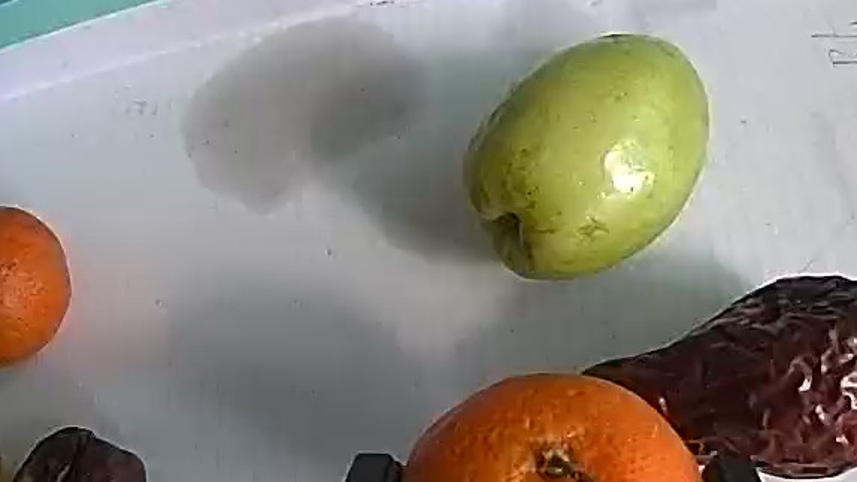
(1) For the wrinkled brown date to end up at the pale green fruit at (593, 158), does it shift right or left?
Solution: left
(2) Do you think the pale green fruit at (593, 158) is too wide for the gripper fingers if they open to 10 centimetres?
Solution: no
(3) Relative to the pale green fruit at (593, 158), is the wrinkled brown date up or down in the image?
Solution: down
